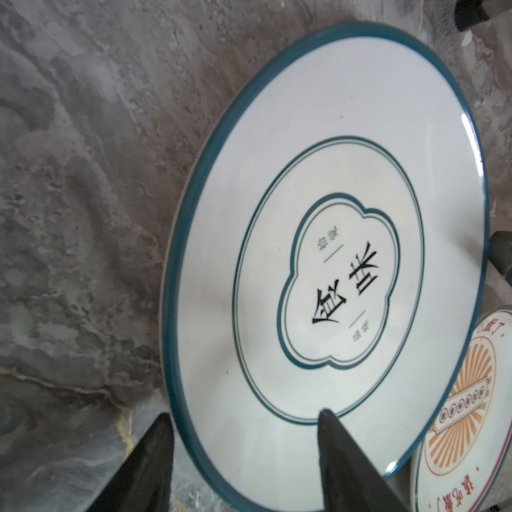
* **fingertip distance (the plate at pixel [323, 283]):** 2.6in
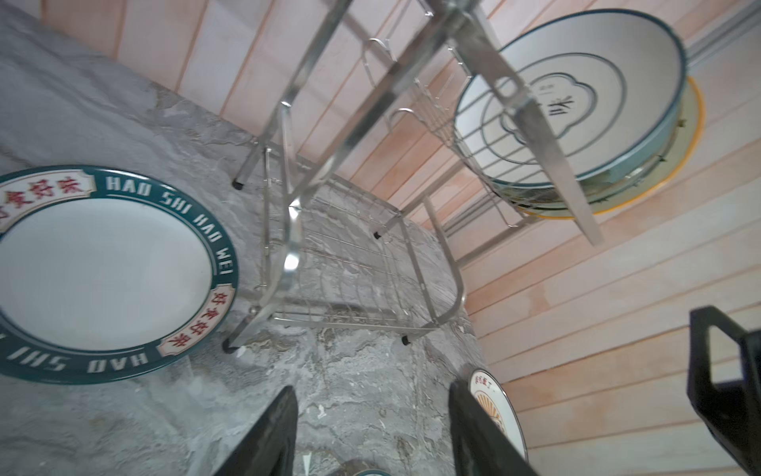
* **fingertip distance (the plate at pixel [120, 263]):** 11.6in
